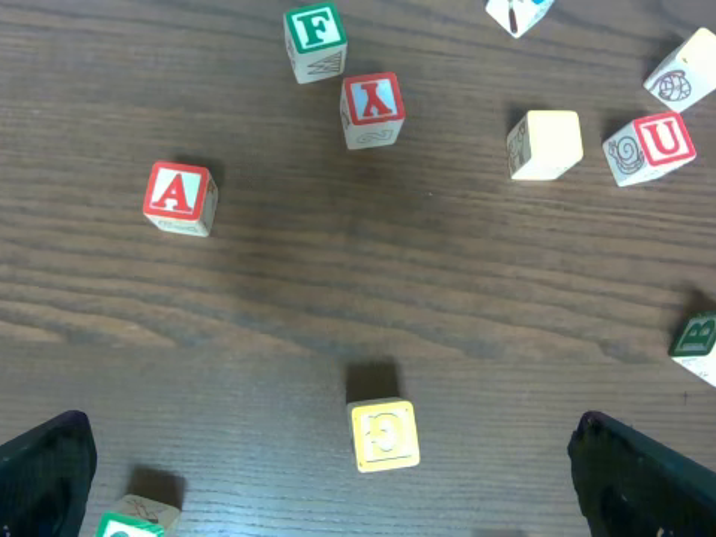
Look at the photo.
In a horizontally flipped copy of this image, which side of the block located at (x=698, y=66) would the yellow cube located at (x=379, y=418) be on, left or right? right
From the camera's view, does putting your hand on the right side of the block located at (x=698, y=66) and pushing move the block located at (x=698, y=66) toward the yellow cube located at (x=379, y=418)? yes
